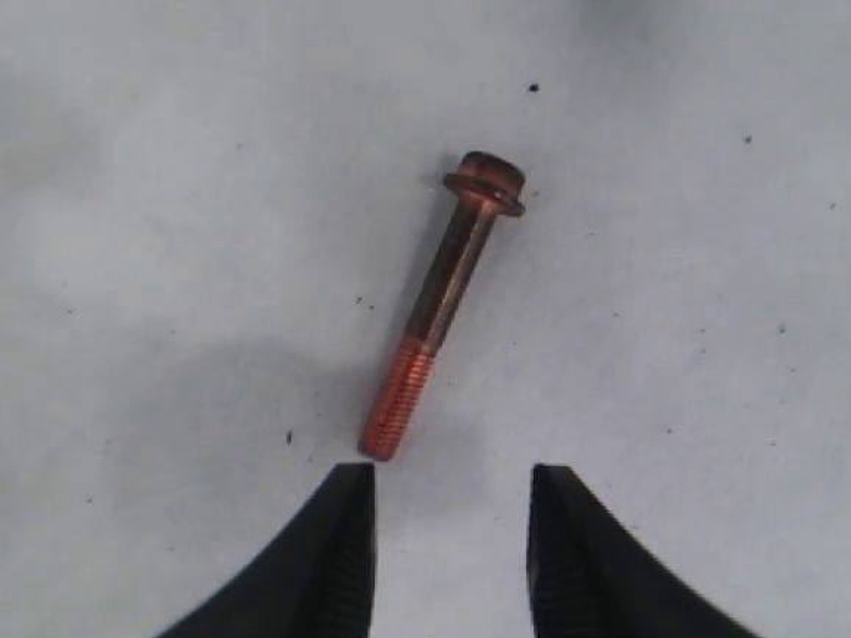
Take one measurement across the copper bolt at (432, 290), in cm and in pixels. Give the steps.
Physical size ≈ 6.4 cm
Edge pixels: (373, 402), (502, 160)
Size in pixels = sqrt((502 - 373)^2 + (402 - 160)^2) = 274 px
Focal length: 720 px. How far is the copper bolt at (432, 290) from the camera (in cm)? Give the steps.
Depth = focal length * physical size / size in pixels = 720 * 6.4 / 274 = 16.8 cm
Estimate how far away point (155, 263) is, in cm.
16.4
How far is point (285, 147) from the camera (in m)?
0.168
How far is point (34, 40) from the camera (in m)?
0.160
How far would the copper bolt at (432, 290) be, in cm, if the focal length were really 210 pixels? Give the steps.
Depth = focal length * physical size / size in pixels = 210 * 6.4 / 274 = 4.9 cm
